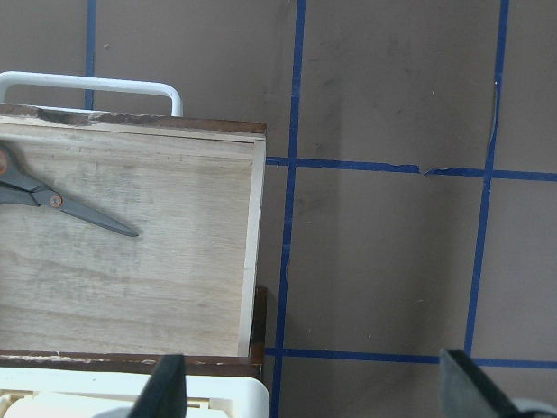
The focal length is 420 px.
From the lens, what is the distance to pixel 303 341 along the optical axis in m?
0.523

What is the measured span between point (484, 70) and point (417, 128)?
0.333ft

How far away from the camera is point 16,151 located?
39.1 cm

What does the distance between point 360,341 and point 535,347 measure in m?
0.223

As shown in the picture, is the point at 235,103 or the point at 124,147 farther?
the point at 235,103

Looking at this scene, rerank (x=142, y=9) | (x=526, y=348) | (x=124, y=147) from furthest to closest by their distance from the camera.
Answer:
(x=526, y=348)
(x=142, y=9)
(x=124, y=147)

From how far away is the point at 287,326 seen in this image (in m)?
0.521

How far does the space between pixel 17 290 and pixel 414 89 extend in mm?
468

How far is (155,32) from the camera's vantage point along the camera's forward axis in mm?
483

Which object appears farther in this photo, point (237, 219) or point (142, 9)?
point (142, 9)

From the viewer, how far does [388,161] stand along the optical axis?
1.640 ft

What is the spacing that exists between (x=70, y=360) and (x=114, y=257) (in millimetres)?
107

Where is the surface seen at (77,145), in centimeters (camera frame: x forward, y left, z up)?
(38.0, 18.3, 5.8)

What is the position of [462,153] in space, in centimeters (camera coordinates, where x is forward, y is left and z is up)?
(49.9, -22.0, 6.6)

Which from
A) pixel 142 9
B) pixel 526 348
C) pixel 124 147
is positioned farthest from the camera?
pixel 526 348

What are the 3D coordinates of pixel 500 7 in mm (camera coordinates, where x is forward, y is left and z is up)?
(481, -257, 233)

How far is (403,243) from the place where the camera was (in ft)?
1.675

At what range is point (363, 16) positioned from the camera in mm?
482

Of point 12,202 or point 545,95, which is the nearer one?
point 12,202

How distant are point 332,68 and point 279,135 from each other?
98mm

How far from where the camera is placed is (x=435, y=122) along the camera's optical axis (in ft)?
1.625

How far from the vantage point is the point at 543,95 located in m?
0.493

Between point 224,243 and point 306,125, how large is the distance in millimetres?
186
